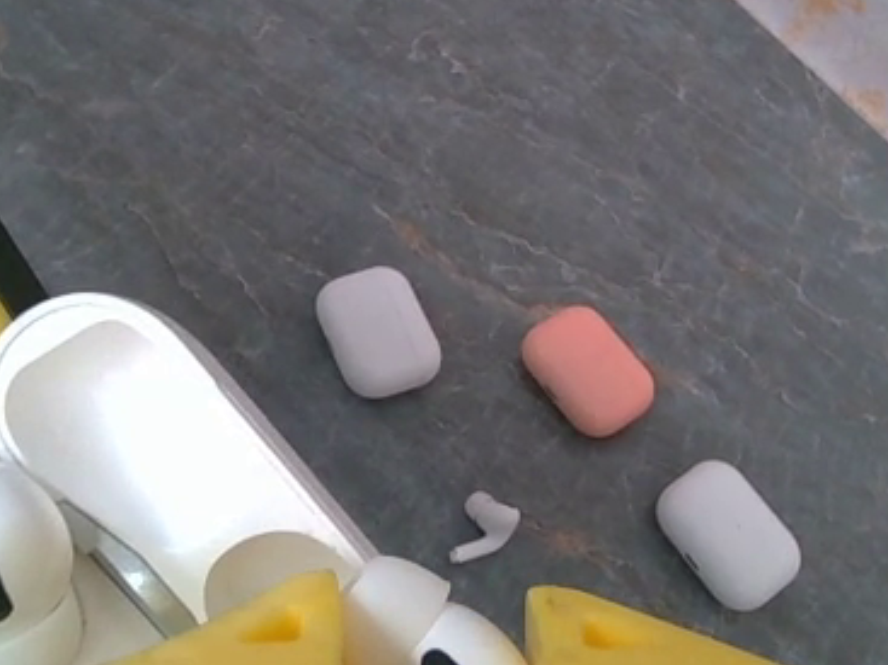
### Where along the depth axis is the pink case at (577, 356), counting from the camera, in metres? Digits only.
0.423

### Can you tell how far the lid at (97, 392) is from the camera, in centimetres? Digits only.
9.9

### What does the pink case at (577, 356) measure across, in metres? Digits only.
0.059

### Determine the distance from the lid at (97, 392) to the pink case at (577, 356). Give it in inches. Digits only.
13.3

